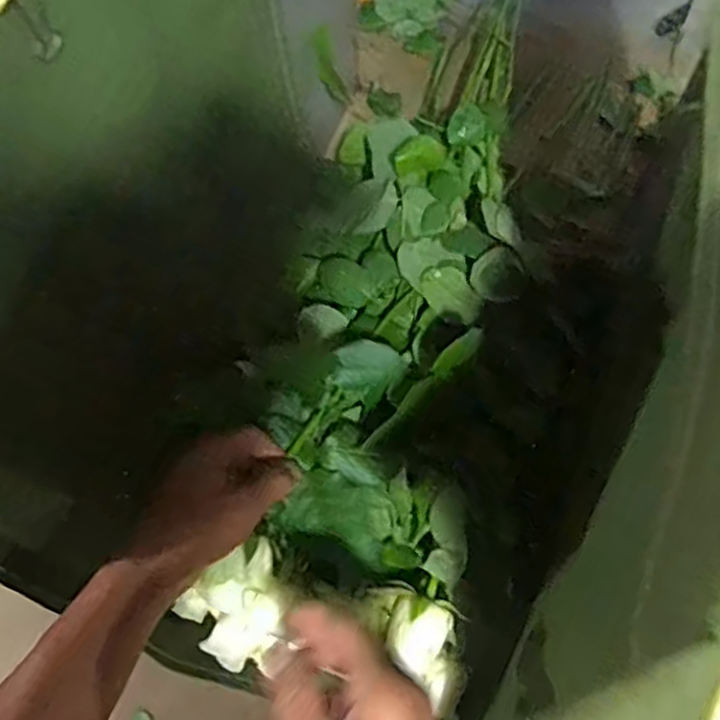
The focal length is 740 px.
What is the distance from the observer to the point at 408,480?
53.8 cm

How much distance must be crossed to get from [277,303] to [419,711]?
13.91 inches

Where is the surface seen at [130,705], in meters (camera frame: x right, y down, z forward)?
(-0.361, 0.546, 1.163)

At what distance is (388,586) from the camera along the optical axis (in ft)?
1.737

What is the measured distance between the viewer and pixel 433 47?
783 millimetres

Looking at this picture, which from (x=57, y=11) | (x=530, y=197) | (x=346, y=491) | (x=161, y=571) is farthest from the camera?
(x=530, y=197)

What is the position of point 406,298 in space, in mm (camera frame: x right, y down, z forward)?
(38, -48, 591)

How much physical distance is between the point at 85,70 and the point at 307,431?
25.3 centimetres

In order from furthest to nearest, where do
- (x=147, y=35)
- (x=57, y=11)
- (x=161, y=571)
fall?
(x=161, y=571), (x=147, y=35), (x=57, y=11)

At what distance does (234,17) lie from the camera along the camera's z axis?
1.469ft

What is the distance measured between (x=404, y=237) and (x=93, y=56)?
0.309m

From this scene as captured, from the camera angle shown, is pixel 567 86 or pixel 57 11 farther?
pixel 567 86

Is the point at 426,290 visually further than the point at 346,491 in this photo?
Yes

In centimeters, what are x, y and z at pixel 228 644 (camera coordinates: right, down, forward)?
(-9.0, 19.7, 50.9)

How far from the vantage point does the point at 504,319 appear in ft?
2.066

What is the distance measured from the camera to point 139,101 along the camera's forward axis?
0.390m

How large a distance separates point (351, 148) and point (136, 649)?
0.445m

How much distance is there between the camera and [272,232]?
0.571 meters

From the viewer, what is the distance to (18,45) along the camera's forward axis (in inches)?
11.94

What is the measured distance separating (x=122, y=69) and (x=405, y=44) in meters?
0.489

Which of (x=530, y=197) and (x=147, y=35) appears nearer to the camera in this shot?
(x=147, y=35)

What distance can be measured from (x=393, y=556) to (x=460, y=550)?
0.158 ft

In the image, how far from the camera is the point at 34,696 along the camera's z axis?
37.2 cm
